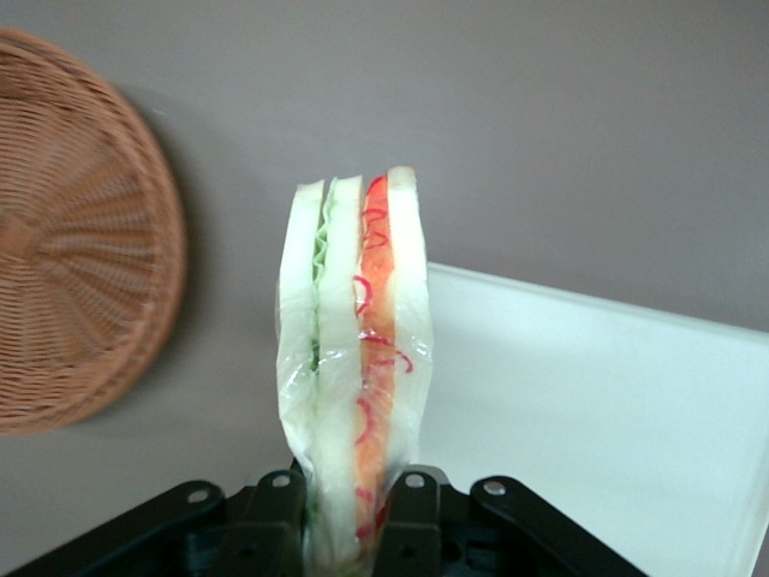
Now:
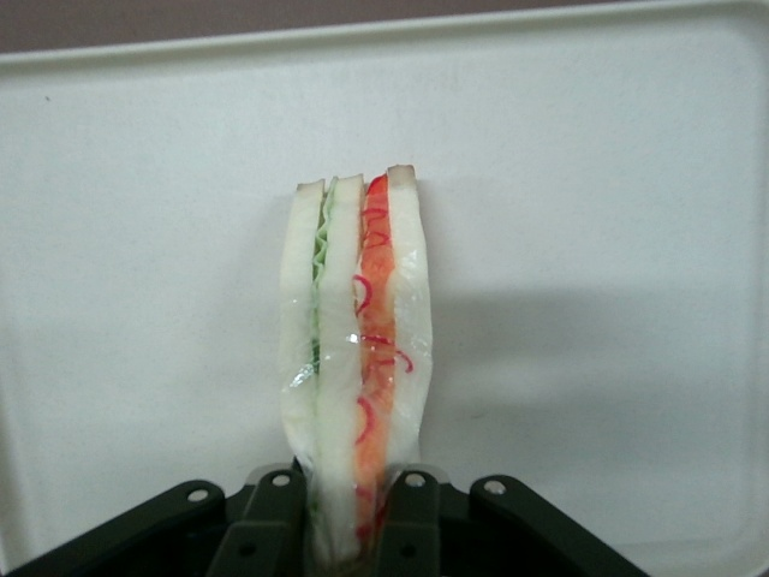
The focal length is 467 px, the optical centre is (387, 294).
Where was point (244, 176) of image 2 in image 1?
[534, 346]
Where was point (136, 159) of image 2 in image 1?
[484, 322]
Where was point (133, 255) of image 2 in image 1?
[464, 367]
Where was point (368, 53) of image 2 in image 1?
[613, 307]
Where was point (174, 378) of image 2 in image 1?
[460, 433]
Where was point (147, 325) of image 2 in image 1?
[457, 403]
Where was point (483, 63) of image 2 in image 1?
[665, 327]
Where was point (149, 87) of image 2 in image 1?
[504, 291]
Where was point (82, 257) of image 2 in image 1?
[437, 361]
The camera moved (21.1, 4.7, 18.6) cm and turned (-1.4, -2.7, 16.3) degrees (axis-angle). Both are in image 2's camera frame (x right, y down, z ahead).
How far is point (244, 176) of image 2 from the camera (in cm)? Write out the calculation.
Same point in image 1: (534, 346)
Lens distortion: small
Without the rotation = (534, 346) rotated by (1.4, 2.7, -16.3) degrees = (565, 288)
Disparity in x = 565 - 244 = 321 px
Pixels from centre = 565 - 387 = 178 px
Depth = (focal length * move right - pixels from centre * move ahead) / disparity = (467 * 21.1 - 178 * 18.6) / 321 = (9853.7 - 3310.8) / 321 = 6542.9 / 321 = 20.4 cm
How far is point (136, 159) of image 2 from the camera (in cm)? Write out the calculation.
Same point in image 1: (484, 322)
Lens distortion: small
Without the rotation = (484, 322) rotated by (1.4, 2.7, -16.3) degrees = (509, 279)
Disparity in x = 509 - 136 = 373 px
Pixels from centre = 509 - 387 = 122 px
Depth = (focal length * move right - pixels from centre * move ahead) / disparity = (467 * 21.1 - 122 * 18.6) / 373 = (9853.7 - 2269.2) / 373 = 7584.5 / 373 = 20.3 cm
